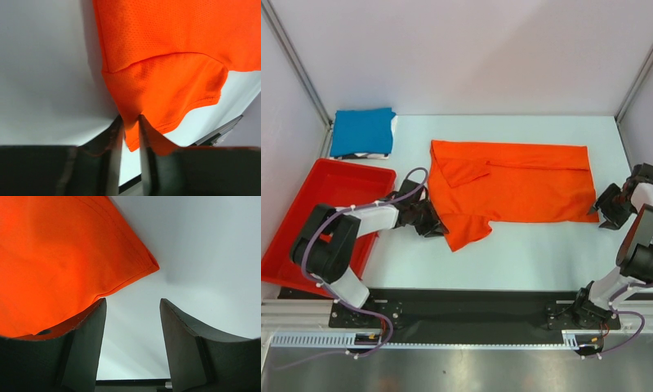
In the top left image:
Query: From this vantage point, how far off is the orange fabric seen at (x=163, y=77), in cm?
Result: 13.6 cm, roughly.
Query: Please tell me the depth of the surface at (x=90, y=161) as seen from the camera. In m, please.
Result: It's roughly 0.042 m from the lens.
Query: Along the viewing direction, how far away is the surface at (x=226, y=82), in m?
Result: The surface at (x=226, y=82) sits about 0.278 m away.
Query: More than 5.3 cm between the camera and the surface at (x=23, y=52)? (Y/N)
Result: Y
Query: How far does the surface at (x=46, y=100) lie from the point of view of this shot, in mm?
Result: Around 95 mm.
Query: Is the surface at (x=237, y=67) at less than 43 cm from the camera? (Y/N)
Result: Y
